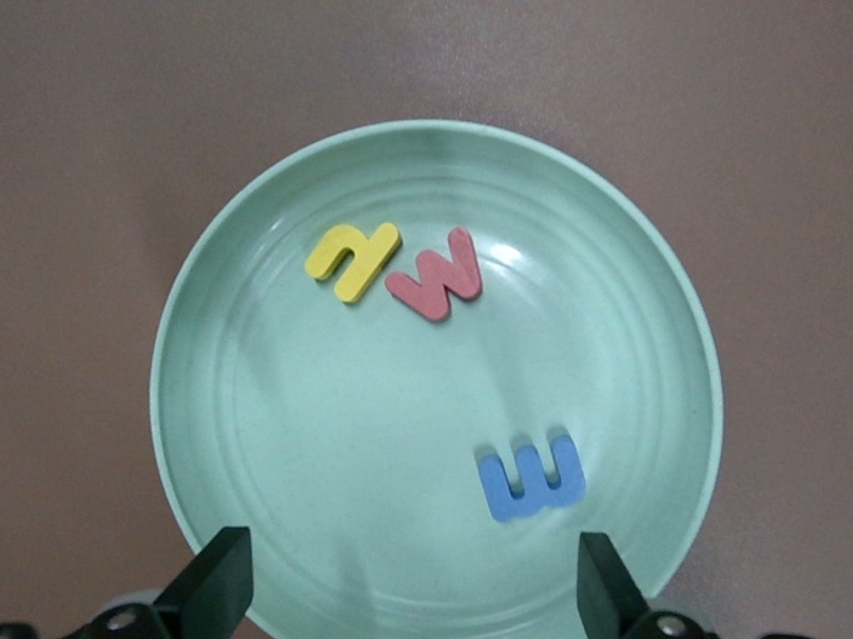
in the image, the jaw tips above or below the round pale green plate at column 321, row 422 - Below.
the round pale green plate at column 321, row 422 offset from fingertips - Left 4.1 cm, up 2.9 cm and forward 5.6 cm.
